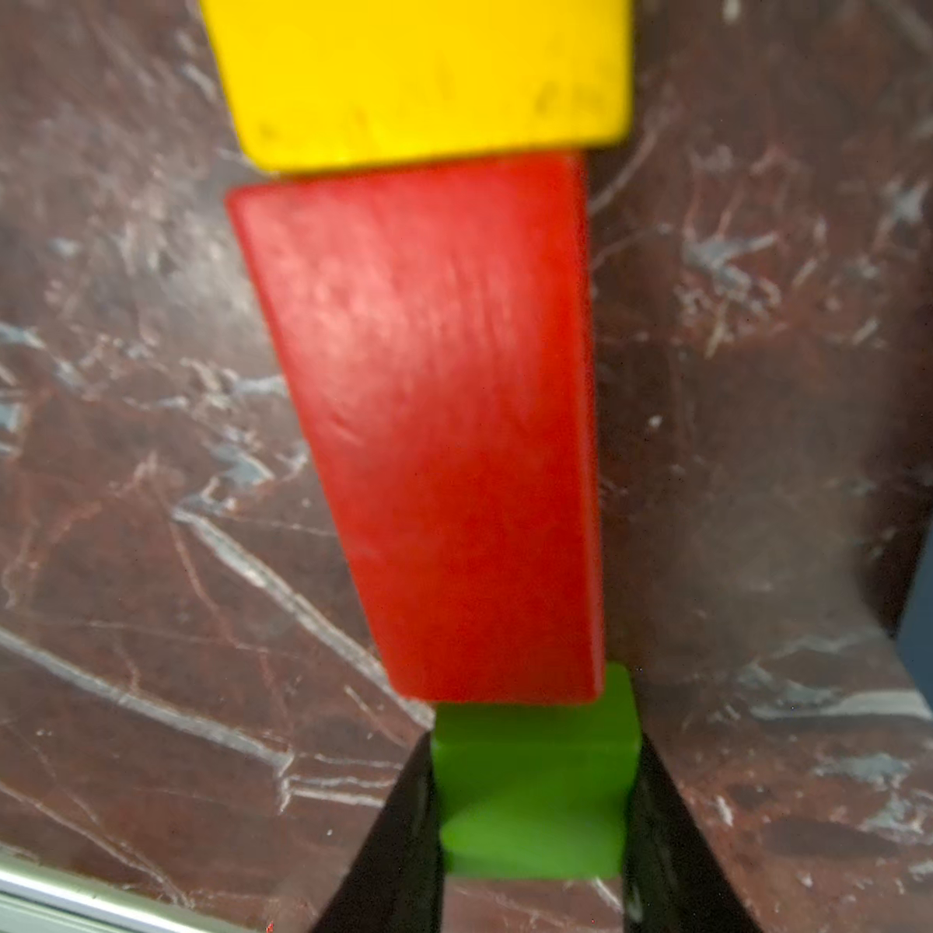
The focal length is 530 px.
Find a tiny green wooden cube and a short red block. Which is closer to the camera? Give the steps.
Tiny green wooden cube: at (536, 776), depth ≈ 7.7 cm
Short red block: at (442, 421), depth ≈ 5.0 cm
Comparison: 5.0 < 7.7
Answer: short red block
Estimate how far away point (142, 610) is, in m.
0.090
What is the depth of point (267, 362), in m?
0.066
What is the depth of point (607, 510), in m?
0.072
